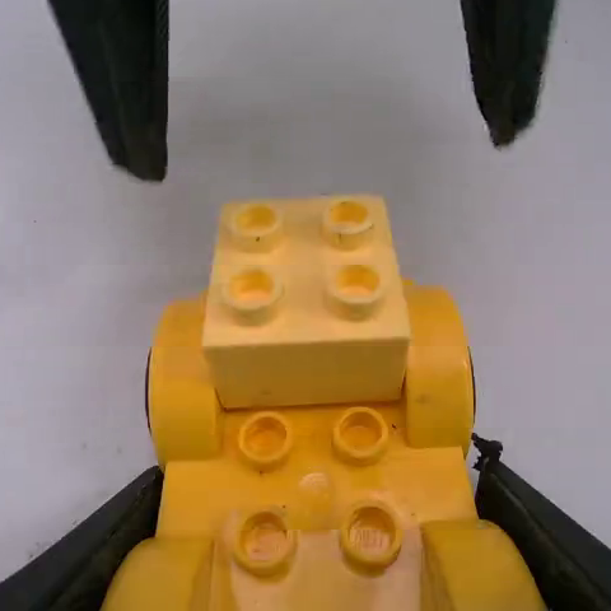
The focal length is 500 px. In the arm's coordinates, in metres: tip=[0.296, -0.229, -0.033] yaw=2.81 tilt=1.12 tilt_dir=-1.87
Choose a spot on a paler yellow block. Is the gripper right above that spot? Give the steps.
Paler yellow block: at (306, 369)
Where the gripper would land: (324, 490)
Offset right in the picture ≈ -0.001 m
Offset up in the picture ≈ 0.009 m
Picture right, in the arm's axes = (cos(yaw), sin(yaw)) = (cos(2.81), sin(2.81)) = (-0.946, 0.326)
Picture up, in the arm's axes = (-sin(yaw), cos(yaw)) = (-0.326, -0.946)
Move = offset right × picture right + offset up × picture up = -0.001 × (-0.946, 0.326) + 0.009 × (-0.326, -0.946) = (-0.002, -0.009) m
Goal = tip + move = (0.296, -0.229) + (-0.002, -0.009) = (0.294, -0.238) m
Length of the move = √((-0.002)² + (-0.009)²) = 0.009 m
Lined up (within 0.02 m)? 0.009 < 0.02, so yes
